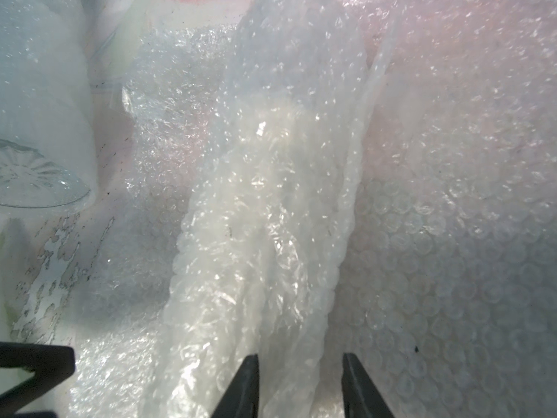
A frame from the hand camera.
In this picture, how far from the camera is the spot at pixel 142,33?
28.4 centimetres
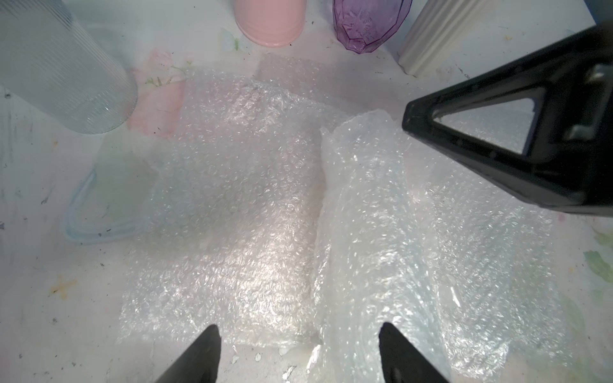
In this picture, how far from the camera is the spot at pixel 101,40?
25.0 centimetres
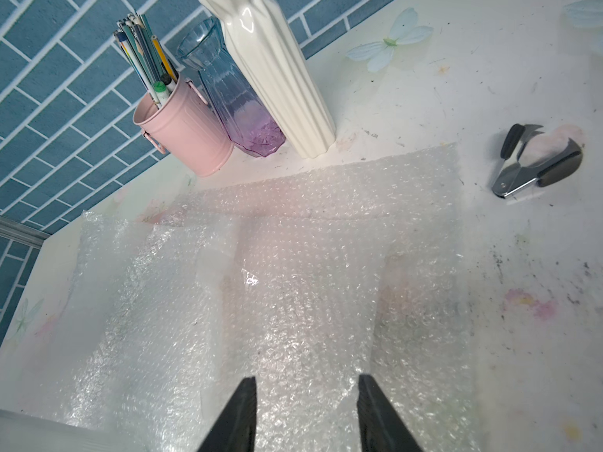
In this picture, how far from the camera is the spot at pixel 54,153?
55.1 centimetres
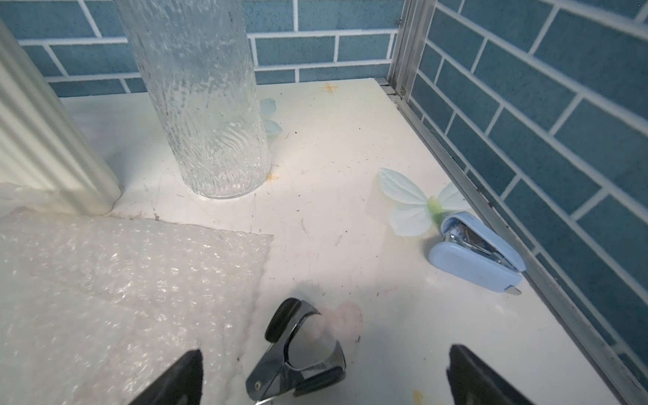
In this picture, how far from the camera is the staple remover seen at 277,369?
13.8 centimetres
